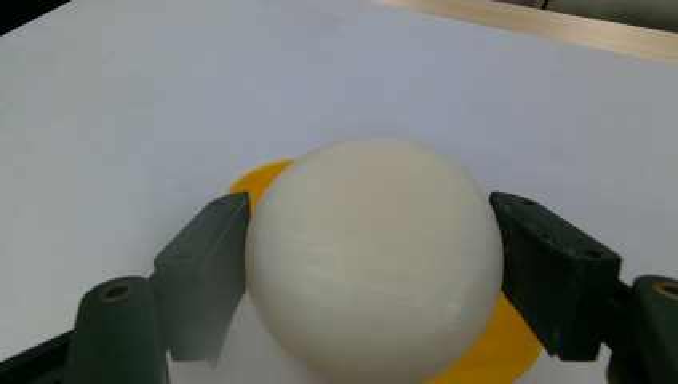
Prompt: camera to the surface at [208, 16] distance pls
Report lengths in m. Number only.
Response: 0.354

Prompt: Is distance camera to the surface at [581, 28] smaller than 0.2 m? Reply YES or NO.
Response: NO.

